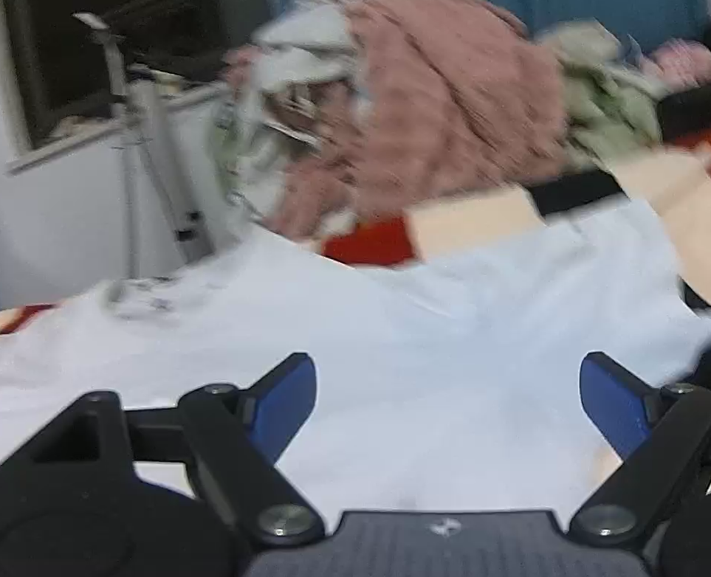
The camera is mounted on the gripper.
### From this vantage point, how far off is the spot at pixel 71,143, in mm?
1571 mm

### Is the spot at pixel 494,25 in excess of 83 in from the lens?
no

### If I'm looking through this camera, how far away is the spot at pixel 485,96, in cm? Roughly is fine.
101 cm

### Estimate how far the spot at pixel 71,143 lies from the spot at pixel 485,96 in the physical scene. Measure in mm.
1320 mm

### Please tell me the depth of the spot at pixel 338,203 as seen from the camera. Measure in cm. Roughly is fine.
113 cm

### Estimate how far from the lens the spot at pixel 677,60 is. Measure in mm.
1195 mm

